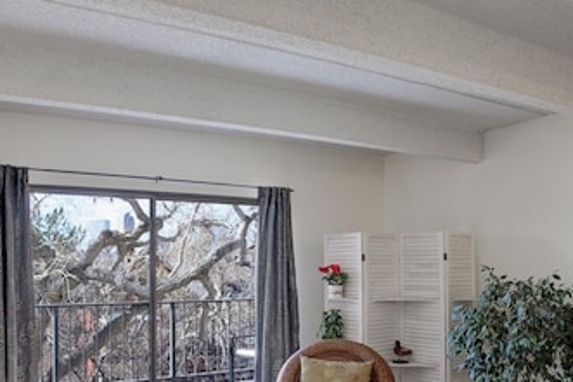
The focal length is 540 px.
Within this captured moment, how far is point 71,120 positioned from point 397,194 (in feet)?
10.5

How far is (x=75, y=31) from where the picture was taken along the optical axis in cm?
274

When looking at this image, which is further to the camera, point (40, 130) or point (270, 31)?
point (40, 130)

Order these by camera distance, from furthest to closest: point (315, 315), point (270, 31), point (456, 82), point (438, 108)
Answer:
point (315, 315) → point (438, 108) → point (456, 82) → point (270, 31)

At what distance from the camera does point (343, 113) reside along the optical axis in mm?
4114

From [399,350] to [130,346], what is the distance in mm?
2362

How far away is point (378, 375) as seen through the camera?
3415 millimetres

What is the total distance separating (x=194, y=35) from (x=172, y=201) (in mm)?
1957

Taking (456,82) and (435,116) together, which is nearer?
(456,82)

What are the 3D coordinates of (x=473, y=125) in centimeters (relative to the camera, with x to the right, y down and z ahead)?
(150, -51, 476)

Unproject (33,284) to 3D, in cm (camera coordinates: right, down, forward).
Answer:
(-182, 67, 369)

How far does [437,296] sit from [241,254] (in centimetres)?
178

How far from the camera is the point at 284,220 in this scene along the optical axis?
15.9 feet

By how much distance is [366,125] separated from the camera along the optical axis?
4.23 metres

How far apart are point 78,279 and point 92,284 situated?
0.13m

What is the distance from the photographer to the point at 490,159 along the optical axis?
16.0 feet

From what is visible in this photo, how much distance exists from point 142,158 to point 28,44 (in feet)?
5.13

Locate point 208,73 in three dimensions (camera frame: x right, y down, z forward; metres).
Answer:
(-0.49, -0.71, 3.42)

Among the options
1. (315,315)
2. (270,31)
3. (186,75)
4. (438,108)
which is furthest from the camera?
(315,315)

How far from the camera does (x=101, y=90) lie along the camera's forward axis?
3.10m

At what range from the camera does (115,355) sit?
464 cm

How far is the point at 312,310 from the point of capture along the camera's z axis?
5.08 meters

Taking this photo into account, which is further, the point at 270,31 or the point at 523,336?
the point at 523,336
